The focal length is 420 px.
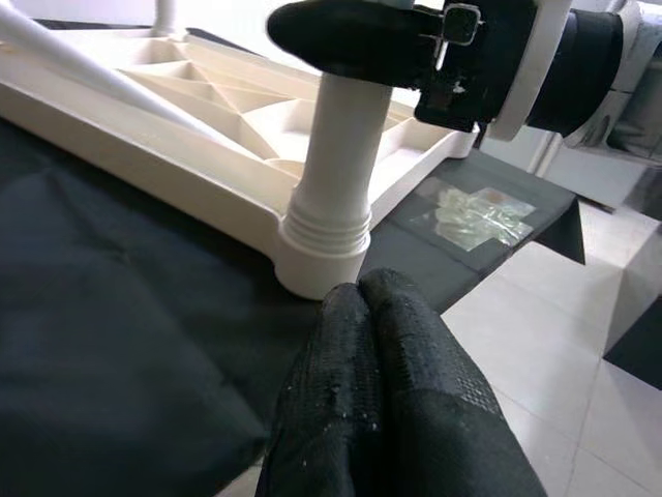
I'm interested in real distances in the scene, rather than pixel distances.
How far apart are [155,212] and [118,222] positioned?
25 millimetres

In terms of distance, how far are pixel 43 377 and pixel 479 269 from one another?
0.999 feet

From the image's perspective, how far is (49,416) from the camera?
0.579 ft

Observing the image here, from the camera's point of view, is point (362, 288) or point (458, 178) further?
point (458, 178)

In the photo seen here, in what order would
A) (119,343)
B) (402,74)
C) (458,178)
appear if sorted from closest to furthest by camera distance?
(402,74)
(119,343)
(458,178)

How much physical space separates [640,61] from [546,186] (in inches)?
16.93

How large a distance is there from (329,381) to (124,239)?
0.836ft

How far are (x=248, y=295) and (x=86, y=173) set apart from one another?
6.79 inches

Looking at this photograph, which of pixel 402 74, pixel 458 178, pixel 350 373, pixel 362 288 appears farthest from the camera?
pixel 458 178

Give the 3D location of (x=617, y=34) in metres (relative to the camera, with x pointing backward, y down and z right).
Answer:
(-0.154, -0.077, 0.103)

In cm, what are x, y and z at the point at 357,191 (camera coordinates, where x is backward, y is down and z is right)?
(-22.3, -2.9, 1.2)

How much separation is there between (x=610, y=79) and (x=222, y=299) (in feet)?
0.709

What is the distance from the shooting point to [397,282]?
3.27 inches

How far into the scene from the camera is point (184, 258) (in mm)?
272

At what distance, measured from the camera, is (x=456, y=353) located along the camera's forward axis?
0.214 ft

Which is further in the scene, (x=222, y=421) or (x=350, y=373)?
(x=222, y=421)

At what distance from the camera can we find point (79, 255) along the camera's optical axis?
10.18 inches

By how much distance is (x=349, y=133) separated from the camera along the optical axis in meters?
0.195

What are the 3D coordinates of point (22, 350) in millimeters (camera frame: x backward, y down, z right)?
(-199, 50, -148)

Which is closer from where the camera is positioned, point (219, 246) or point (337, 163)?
point (337, 163)

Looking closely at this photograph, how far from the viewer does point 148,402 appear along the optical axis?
0.190 metres

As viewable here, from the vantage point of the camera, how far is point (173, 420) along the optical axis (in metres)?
0.185

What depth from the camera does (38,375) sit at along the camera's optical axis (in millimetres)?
190
